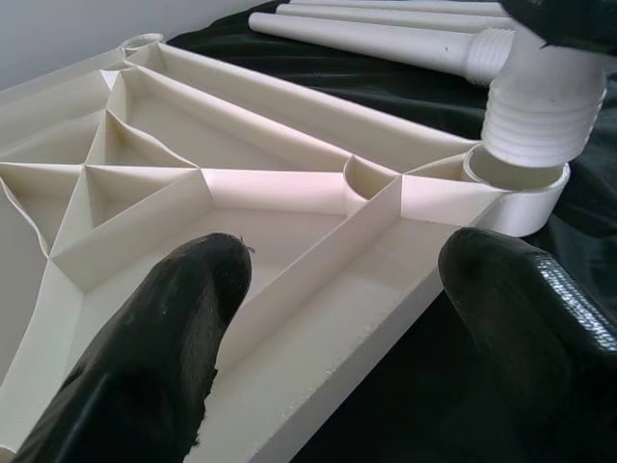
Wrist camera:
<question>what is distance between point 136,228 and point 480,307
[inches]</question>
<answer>My estimate is 8.3 inches.</answer>
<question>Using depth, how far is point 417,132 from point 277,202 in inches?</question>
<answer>Close to 4.1 inches.</answer>
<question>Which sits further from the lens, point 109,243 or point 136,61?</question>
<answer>Probably point 136,61.</answer>
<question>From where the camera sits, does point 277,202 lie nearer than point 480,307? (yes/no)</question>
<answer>no</answer>
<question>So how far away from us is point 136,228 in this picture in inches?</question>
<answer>Approximately 9.3 inches.</answer>
